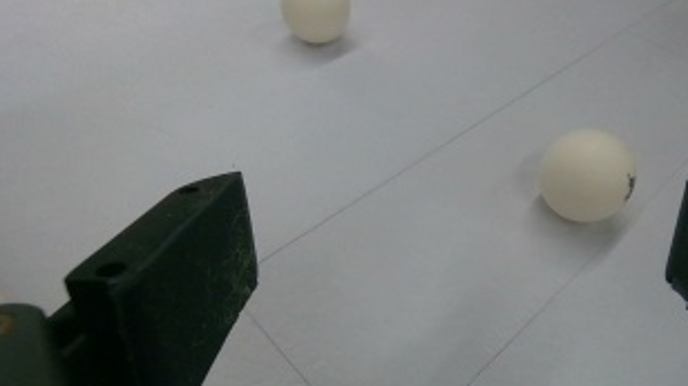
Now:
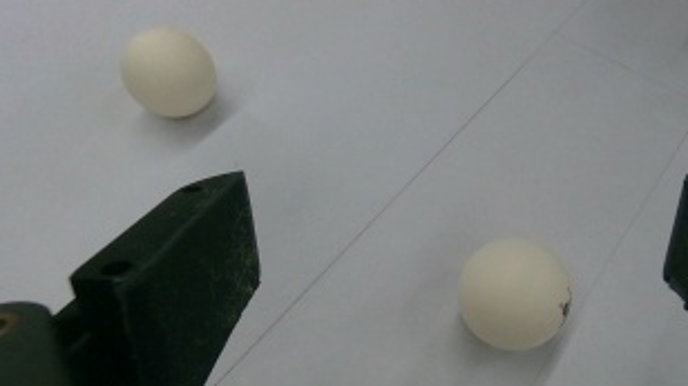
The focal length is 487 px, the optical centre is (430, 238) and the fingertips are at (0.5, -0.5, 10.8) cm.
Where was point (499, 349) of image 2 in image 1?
[567, 220]
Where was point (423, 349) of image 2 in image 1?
[502, 220]
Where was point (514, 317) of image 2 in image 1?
[588, 181]
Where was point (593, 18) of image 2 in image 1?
[659, 23]
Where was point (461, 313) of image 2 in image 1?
[539, 194]
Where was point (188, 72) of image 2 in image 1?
[329, 5]
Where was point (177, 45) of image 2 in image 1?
out of view
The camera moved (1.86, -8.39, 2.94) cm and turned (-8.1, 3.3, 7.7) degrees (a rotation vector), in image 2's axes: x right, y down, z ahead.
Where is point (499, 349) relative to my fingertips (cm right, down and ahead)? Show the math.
Same point in image 1: (567, 220)
Lens distortion: small
With the camera's turn undone = (567, 220) rotated by (8.1, -3.3, -7.7) degrees = (531, 135)
Parallax in y = 135 - 349 = -214 px
Pixels from centre = 135 - 238 = -103 px
Depth = (focal length * move down - pixels from centre * move ahead) / parallax = (487 * (-8.39) - (-103) * 2.94) / (-214) = (-4085.93 - (-302.82)) / (-214) = -3783.11 / (-214) = 17.7 cm
Right of the camera = (x - centre x) * depth / focal length = (499 - 430) * 17.7 / 487 = 2.5 cm
Down from the camera = (y - centre y) * depth / focal length = (349 - 238) * 17.7 / 487 = 4.0 cm
Offset = (right, down, depth) - fingertips = (2.5, 4.0, 17.7) - (0.5, -0.5, 10.8) = (2.0, 4.5, 6.9) cm
Between the fingers? no
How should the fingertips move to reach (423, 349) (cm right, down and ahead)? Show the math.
Same point in image 1: (502, 220)
Lens distortion: small
With the camera's turn undone = (502, 220) rotated by (8.1, -3.3, -7.7) degrees = (467, 143)
Parallax in y = 143 - 349 = -206 px
Pixels from centre = 143 - 238 = -95 px
Depth = (focal length * move down - pixels from centre * move ahead) / parallax = (487 * (-8.39) - (-95) * 2.94) / (-206) = (-4085.93 - (-279.3)) / (-206) = -3806.63 / (-206) = 18.5 cm
Right of the camera = (x - centre x) * depth / focal length = (423 - 430) * 18.5 / 487 = -0.3 cm
Down from the camera = (y - centre y) * depth / focal length = (349 - 238) * 18.5 / 487 = 4.2 cm
Offset = (right, down, depth) - fingertips = (-0.3, 4.2, 18.5) - (0.5, -0.5, 10.8) = (-0.8, 4.7, 7.7) cm
Between the fingers? no
